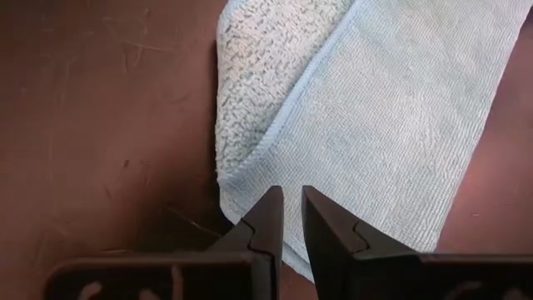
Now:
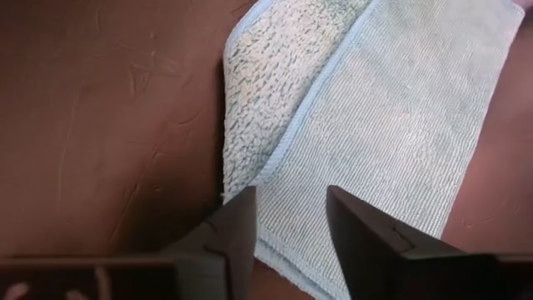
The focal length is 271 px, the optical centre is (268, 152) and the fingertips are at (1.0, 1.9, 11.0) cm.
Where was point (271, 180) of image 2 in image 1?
[266, 157]
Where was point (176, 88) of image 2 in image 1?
[169, 66]
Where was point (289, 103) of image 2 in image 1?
[284, 82]
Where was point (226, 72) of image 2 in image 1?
[219, 50]
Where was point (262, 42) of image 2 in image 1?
[255, 18]
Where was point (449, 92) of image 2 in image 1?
[454, 75]
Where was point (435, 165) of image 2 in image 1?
[439, 148]
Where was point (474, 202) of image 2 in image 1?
[480, 189]
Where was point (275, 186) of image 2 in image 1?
[270, 163]
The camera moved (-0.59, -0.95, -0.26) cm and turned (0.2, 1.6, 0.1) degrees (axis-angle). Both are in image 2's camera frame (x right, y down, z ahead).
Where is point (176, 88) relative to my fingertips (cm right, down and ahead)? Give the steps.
Match in image 1: (169, 66)
Lens distortion: small
With the camera's turn undone = (169, 66) rotated by (-0.2, -1.6, -0.1) degrees = (160, 66)
Disparity in y = 66 - 88 = -22 px
Pixels from centre = 66 - 152 = -86 px
Depth = (focal length · move down - pixels from centre · move ahead) / disparity = (271 · (-0.95) - (-86) · (-0.26)) / (-22) = (-257.45 - 22.36) / (-22) = -279.81 / (-22) = 12.7 cm
Right of the camera = (x - centre x) · depth / focal length = (176 - 268) · 12.7 / 271 = -4.3 cm
Down from the camera = (y - centre y) · depth / focal length = (88 - 152) · 12.7 / 271 = -3.0 cm
From the fingertips = (right, down, depth) - fingertips = (-4.3, -3.0, 12.7) - (1.0, 1.9, 11.0) = (-5.3, -4.9, 1.7) cm
Is that point where the fingertips would close? no
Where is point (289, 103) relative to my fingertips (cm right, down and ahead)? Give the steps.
Match in image 1: (284, 82)
Lens distortion: small
With the camera's turn undone = (284, 82) rotated by (-0.2, -1.6, -0.1) degrees = (276, 83)
Disparity in y = 83 - 103 = -20 px
Pixels from centre = 83 - 152 = -69 px
Depth = (focal length · move down - pixels from centre · move ahead) / disparity = (271 · (-0.95) - (-69) · (-0.26)) / (-20) = (-257.45 - 17.94) / (-20) = -275.39 / (-20) = 13.8 cm
Right of the camera = (x - centre x) · depth / focal length = (289 - 268) · 13.8 / 271 = 1.1 cm
Down from the camera = (y - centre y) · depth / focal length = (103 - 152) · 13.8 / 271 = -2.5 cm
From the fingertips = (right, down, depth) - fingertips = (1.1, -2.5, 13.8) - (1.0, 1.9, 11.0) = (0.1, -4.4, 2.8) cm
Is that point where the fingertips would close? no
